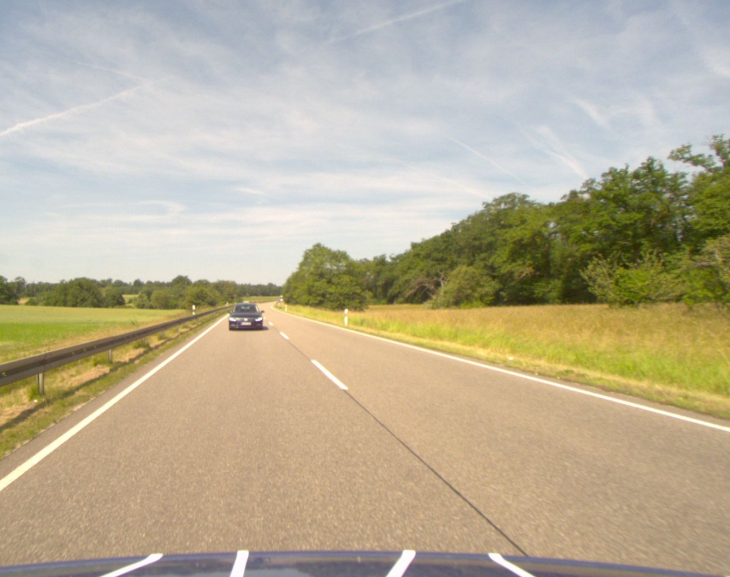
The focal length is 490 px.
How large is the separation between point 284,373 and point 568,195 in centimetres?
8252

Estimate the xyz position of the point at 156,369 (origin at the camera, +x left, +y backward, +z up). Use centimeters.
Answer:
(525, -1128, -202)

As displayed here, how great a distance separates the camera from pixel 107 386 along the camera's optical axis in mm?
8574

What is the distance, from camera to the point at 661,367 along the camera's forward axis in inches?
459

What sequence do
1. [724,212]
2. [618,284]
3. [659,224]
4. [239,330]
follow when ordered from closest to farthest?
[239,330] < [618,284] < [724,212] < [659,224]

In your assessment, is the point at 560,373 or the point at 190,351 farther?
the point at 190,351

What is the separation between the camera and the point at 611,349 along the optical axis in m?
13.2

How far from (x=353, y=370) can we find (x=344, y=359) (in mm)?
2065

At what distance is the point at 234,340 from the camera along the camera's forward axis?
64.5ft

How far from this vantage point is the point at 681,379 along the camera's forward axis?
10.8 meters

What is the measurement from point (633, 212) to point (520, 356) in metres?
62.1

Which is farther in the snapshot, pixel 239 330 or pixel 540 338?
pixel 239 330

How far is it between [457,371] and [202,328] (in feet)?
61.1

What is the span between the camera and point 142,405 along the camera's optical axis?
7319 millimetres

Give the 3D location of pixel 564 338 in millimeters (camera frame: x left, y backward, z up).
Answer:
(-5671, -17001, -1568)

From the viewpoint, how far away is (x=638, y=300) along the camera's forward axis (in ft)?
99.7

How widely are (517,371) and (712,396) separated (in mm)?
3232

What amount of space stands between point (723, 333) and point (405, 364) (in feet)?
30.7

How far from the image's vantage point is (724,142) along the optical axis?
242 ft

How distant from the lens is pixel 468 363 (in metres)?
13.6

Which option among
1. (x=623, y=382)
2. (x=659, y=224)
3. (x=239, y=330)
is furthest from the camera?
(x=659, y=224)

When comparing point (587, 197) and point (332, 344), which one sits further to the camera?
point (587, 197)

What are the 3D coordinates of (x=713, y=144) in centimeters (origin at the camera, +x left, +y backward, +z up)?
(-4045, -7401, 1742)
